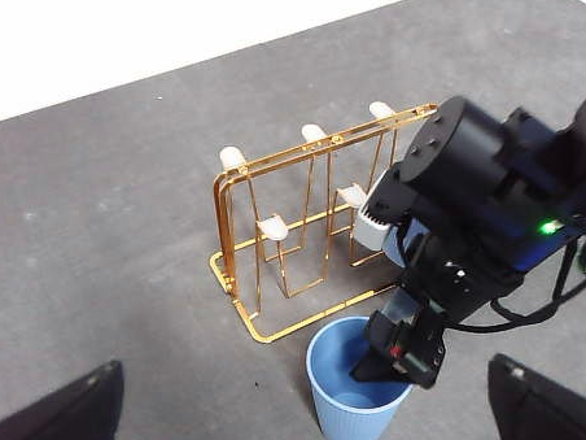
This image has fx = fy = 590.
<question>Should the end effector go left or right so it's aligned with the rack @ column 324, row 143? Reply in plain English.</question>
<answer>For alignment with the rack @ column 324, row 143, the direction of travel is right.</answer>
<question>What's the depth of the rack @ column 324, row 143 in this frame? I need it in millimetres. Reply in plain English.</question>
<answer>Along the camera's viewing axis, the rack @ column 324, row 143 is 517 mm out.</answer>
